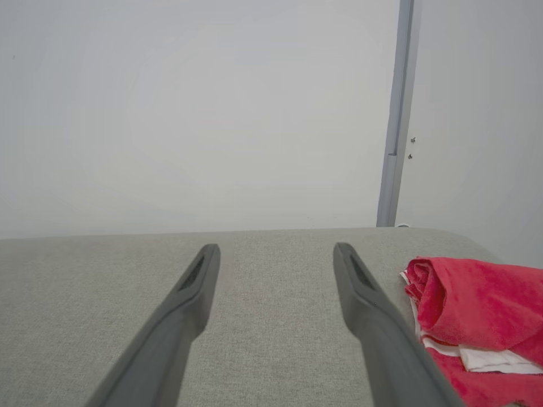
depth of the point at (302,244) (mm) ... 436
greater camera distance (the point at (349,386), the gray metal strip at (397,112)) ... gray metal strip at (397,112)
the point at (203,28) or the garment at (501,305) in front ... garment at (501,305)
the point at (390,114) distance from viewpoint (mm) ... 601
